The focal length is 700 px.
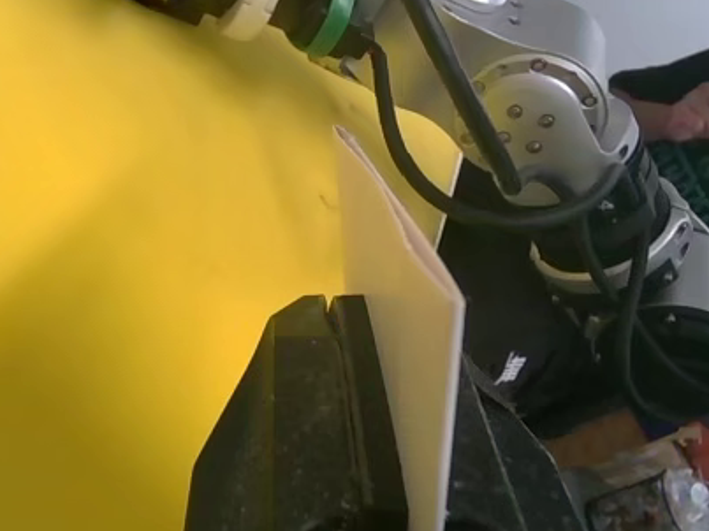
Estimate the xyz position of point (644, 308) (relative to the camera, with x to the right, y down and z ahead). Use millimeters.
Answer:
(122, 18, 303)

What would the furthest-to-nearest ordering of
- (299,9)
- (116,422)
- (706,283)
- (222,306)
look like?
(706,283) → (299,9) → (222,306) → (116,422)

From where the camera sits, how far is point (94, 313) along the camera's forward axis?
14.1 centimetres

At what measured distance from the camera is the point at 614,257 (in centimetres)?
27.9

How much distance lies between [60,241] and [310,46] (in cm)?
11.5

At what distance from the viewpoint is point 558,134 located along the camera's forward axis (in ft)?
0.77

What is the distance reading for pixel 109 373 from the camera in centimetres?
13.7

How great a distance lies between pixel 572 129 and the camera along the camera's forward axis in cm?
23.4

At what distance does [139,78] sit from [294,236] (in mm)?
66

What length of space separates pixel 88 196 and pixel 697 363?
0.26 m

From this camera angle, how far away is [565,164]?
0.24 m

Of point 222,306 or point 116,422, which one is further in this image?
point 222,306

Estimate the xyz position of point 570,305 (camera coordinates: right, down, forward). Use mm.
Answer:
(93, 18, 310)

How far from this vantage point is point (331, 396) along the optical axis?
68 mm

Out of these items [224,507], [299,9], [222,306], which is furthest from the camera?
[299,9]

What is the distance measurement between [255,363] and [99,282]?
0.280 ft

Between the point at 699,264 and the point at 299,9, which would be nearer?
the point at 299,9

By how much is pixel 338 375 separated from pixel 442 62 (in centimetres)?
13.4

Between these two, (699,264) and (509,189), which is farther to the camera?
(699,264)

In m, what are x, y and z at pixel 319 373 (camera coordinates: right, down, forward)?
(-0.004, 0.011, 0.070)

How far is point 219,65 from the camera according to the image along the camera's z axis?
9.01 inches

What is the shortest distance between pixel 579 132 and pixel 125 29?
148 mm

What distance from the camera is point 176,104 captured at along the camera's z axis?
7.90 inches
